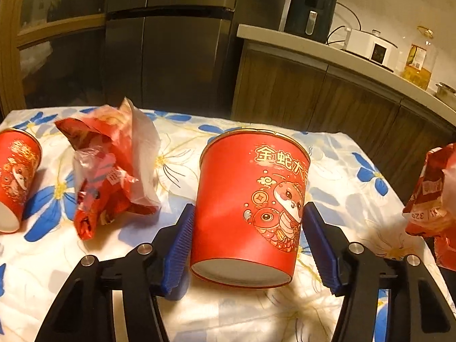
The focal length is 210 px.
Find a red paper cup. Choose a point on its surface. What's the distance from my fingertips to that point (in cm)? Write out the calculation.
Where the fingertips would meet: pixel (249, 211), depth ≈ 13.1 cm
Red paper cup: pixel (254, 173), depth ≈ 10.9 cm
Forward = object depth − fingertip depth = 10.9 − 13.1 = -2.2 cm
Right of the fingertips ≈ 0.2 cm
Down from the fingertips ≈ -2.7 cm
Distance = √(forward² + right² + down²) = √((-2.2)² + 0.2² + (-2.7)²) = 3.5 cm
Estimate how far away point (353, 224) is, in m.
0.20
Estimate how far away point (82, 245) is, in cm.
10.8
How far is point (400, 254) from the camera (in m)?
0.17
